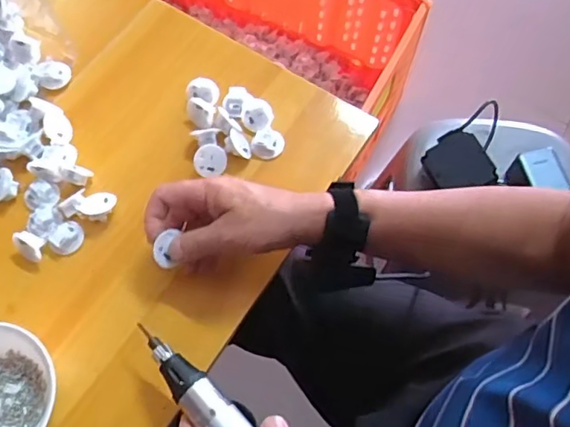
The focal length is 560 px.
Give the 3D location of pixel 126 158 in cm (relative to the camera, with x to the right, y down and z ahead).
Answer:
(-15.9, -5.5, 56.1)

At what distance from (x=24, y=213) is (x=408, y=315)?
1.292ft

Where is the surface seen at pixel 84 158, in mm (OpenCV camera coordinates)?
(-200, -54, 557)

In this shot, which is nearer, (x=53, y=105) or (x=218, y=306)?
(x=218, y=306)

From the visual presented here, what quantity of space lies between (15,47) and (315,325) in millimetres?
422

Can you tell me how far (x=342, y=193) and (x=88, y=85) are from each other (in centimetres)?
31.1

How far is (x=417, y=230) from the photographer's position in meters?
0.450

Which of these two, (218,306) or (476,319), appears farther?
(476,319)

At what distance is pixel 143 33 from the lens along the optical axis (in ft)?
2.046

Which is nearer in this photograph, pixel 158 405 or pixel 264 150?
pixel 158 405

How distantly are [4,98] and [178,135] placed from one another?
6.95 inches

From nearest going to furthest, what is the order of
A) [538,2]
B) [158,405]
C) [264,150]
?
[158,405] < [264,150] < [538,2]

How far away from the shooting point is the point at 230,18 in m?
1.201

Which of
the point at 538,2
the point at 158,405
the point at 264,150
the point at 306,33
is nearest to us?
the point at 158,405

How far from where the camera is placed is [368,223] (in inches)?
17.65

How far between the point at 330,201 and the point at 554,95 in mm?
1709

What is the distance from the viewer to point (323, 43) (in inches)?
43.92

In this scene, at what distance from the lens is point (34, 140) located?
1.780 ft

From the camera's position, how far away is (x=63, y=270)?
1.693ft

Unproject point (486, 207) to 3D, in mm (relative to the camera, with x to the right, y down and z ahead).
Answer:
(163, -5, 453)

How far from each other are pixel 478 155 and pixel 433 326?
26.4 centimetres

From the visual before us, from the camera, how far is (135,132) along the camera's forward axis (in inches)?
22.76

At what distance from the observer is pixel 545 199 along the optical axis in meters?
0.449
